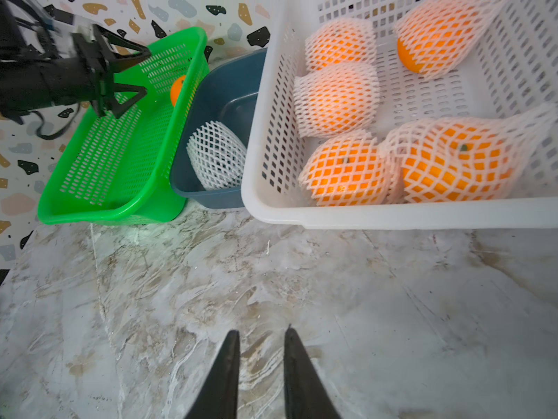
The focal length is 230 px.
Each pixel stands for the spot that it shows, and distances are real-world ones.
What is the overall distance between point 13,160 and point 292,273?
29.00 inches

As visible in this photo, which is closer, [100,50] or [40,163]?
[100,50]

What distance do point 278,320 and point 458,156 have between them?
217 millimetres

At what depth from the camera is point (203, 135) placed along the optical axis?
1.066 ft

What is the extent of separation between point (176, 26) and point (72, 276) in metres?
0.544

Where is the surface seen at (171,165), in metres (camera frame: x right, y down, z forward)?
(-0.149, -0.056, 0.314)

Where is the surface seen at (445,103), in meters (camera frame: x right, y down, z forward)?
(0.199, -0.119, 0.299)

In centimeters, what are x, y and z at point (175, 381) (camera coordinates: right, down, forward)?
(-12.3, 18.8, 26.8)

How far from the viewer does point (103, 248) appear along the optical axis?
0.406m

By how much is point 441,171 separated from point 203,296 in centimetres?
28.4

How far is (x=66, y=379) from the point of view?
0.319 meters

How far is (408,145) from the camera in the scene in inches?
8.26

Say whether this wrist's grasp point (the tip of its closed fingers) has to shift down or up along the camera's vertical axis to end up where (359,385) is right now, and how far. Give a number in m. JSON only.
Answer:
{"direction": "down", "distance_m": 0.096}

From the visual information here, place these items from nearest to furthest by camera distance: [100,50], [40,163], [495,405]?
[495,405] < [100,50] < [40,163]

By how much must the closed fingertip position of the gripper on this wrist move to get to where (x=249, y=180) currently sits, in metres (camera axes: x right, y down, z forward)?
(-0.022, -0.076, 0.123)

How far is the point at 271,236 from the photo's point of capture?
30.5cm

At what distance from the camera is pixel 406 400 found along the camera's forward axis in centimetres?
20.3

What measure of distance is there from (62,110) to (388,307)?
0.869m

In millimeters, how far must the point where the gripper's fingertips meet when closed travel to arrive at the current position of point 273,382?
181

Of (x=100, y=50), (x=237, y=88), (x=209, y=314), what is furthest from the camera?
(x=237, y=88)

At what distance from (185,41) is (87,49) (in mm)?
182

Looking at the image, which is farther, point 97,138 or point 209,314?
point 97,138

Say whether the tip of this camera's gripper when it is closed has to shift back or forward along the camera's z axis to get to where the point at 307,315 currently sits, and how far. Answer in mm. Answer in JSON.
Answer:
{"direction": "forward", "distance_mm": 158}

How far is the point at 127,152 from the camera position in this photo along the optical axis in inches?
19.22

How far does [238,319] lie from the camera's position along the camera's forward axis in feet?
0.901

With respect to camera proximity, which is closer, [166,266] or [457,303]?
[457,303]

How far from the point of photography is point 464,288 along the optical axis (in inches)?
8.77
